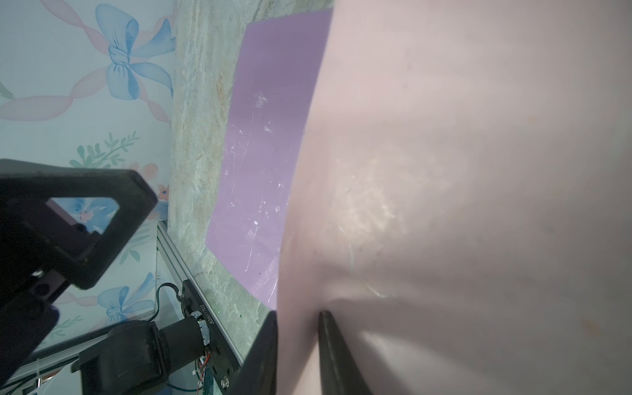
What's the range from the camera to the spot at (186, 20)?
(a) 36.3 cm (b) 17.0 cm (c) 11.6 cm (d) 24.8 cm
a
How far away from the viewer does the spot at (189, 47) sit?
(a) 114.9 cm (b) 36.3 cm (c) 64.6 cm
b
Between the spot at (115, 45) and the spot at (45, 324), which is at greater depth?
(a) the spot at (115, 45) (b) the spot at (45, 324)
a
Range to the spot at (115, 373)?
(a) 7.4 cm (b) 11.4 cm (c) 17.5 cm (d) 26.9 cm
d
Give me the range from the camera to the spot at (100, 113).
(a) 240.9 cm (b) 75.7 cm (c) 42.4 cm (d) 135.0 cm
c
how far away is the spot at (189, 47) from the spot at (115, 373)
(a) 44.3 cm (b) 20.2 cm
a
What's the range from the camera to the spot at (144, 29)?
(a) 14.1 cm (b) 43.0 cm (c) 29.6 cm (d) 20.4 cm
b
